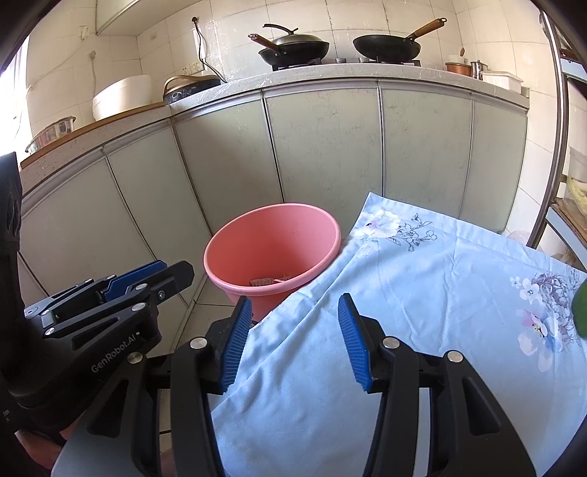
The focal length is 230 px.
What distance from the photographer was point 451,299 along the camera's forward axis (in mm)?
222

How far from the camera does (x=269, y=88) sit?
2.063 feet

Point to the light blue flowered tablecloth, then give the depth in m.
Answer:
(422,293), 0.241 m

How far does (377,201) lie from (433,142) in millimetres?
542

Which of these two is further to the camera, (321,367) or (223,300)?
(223,300)

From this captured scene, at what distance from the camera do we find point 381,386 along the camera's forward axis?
0.203ft

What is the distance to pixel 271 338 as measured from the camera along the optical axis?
0.727ft

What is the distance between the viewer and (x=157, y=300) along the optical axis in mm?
112

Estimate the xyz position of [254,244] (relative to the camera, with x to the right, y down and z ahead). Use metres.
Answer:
(-0.084, 0.006, 0.466)

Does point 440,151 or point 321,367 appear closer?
point 321,367

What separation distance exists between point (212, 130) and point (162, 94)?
430 millimetres

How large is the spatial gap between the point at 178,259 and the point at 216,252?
1.607 feet

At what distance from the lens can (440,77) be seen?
1.634ft

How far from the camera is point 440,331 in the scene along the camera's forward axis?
0.196m

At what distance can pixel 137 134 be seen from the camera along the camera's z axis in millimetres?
531

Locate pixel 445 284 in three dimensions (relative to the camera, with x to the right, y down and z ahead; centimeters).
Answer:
(19.4, 5.6, 24.0)

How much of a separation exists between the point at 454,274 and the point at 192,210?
91.5 centimetres

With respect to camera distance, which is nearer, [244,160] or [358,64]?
[358,64]
